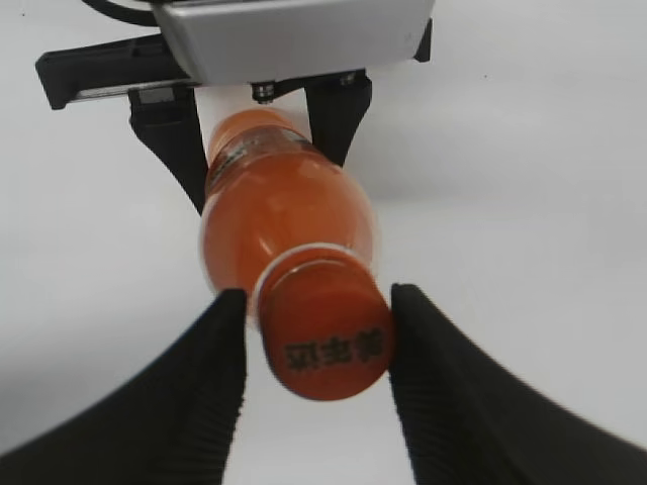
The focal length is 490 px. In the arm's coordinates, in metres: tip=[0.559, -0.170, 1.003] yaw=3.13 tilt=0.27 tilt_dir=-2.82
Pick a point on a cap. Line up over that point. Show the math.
Cap: pixel (325, 328)
Going straight down, the gripper lands at: (321, 328)
Gap right in the image ~ -0.004 m
Gap up in the image ~ 0.012 m
Image right, in the arm's axes = (cos(yaw), sin(yaw)) = (cos(3.13), sin(3.13)) = (-1.000, 0.012)
Image up, in the arm's axes = (-sin(yaw), cos(yaw)) = (-0.012, -1.000)
Move = gap right * image right + gap up * image up = -0.004 * (-1.000, 0.012) + 0.012 * (-0.012, -1.000) = (0.004, -0.012) m
New position = tip + move = (0.559, -0.170) + (0.004, -0.012) = (0.563, -0.182) m
Distance to move = sqrt(0.004**2 + (-0.012)**2) = 0.013 m
Lined up before moving (within 0.02 m)? 0.013 < 0.02, so yes
